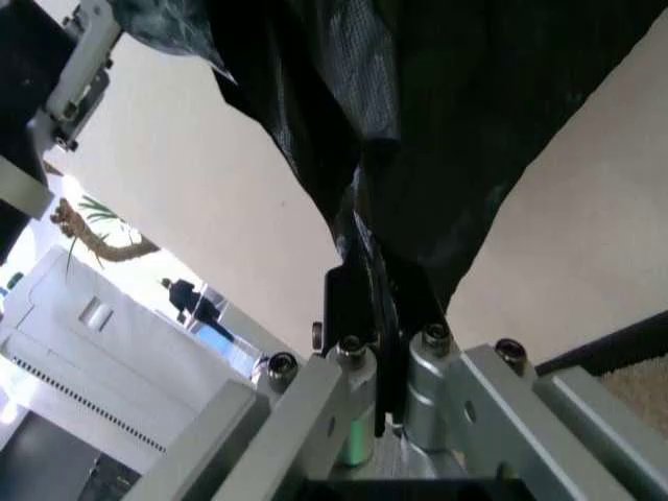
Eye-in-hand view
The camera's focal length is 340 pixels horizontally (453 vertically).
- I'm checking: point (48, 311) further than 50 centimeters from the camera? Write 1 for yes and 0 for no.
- 1
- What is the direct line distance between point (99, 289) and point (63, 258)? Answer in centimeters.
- 13.5 centimeters
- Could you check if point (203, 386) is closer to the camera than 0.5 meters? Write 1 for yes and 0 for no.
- 0
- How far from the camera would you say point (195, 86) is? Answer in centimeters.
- 44.2 centimeters
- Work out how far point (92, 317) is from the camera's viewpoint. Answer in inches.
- 44.0 inches
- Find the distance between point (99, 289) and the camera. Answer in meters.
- 1.158 meters
